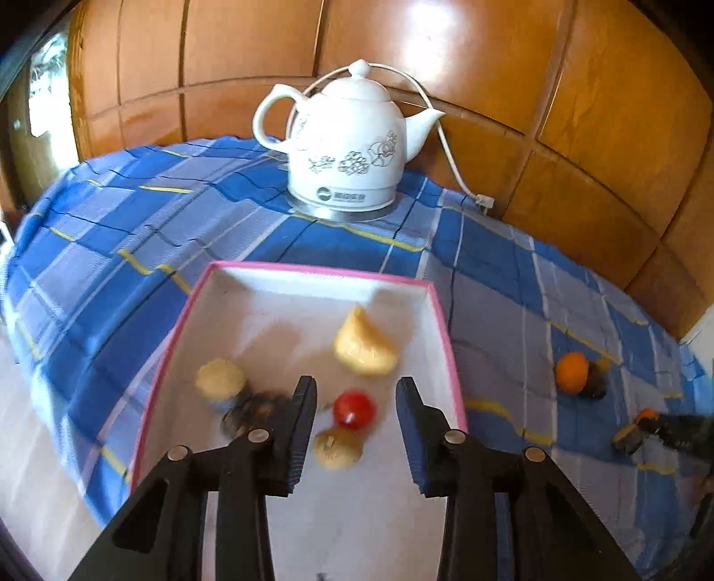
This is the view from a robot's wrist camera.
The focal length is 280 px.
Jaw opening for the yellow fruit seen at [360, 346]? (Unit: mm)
42 millimeters
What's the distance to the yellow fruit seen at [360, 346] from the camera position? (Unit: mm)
177 millimeters
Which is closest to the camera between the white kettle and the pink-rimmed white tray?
the pink-rimmed white tray
